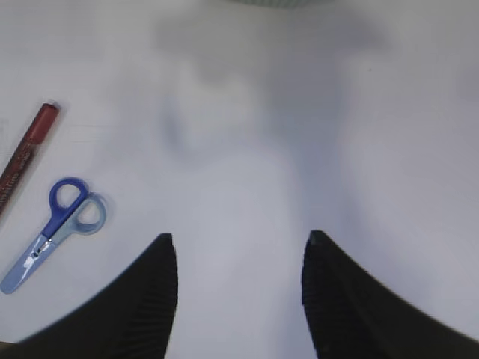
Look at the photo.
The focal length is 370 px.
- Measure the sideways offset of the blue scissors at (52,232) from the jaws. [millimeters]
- 155 millimeters to the left.
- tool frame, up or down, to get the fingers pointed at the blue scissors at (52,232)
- Move the gripper down.
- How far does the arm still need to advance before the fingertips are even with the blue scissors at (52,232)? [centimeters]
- 16.9 centimeters from the fingertips.
